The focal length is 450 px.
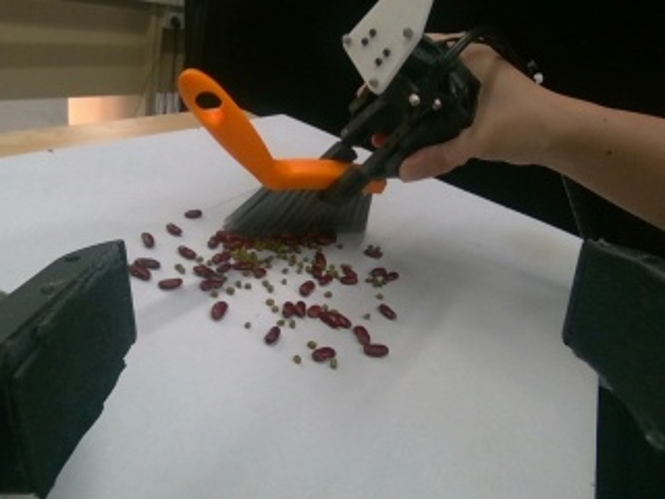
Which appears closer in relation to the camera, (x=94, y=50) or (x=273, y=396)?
(x=273, y=396)

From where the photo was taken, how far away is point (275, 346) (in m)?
0.275

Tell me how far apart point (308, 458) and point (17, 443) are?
0.177 m

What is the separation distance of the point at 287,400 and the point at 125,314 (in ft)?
0.561

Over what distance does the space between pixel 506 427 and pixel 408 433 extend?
0.065 meters

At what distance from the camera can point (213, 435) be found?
21.1cm

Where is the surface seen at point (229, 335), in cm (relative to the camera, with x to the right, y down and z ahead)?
(-6.3, 5.3, 27.1)

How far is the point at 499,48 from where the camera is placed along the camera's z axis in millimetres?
332

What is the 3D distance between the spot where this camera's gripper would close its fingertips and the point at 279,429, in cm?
14.6

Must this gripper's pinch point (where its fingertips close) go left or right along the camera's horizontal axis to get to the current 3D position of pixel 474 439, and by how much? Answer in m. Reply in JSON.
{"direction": "right", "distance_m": 0.077}

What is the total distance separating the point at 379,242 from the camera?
0.435 m

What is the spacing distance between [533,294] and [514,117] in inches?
6.87

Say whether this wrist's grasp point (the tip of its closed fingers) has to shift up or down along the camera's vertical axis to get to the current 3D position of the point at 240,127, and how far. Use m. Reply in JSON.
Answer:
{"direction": "up", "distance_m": 0.079}

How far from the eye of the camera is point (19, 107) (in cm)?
148.4

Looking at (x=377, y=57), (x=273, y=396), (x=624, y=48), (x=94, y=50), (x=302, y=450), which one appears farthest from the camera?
(x=94, y=50)

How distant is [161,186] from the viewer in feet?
1.362

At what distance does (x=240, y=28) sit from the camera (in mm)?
1312

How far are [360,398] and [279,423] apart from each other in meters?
0.053

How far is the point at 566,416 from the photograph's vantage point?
292mm

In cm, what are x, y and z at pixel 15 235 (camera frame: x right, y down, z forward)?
(-21.8, -0.9, 29.4)

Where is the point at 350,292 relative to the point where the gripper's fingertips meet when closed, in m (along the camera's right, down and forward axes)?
(0.011, 0.031, 0.237)

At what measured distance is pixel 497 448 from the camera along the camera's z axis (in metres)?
0.255

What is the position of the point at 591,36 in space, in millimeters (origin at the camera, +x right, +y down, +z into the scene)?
(408, -337, 739)

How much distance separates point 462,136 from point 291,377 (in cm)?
20.2

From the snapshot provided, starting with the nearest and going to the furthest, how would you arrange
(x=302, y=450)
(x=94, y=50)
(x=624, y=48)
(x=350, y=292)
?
(x=302, y=450) < (x=350, y=292) < (x=624, y=48) < (x=94, y=50)

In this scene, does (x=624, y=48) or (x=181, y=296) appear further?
(x=624, y=48)

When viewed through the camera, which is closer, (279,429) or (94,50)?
(279,429)
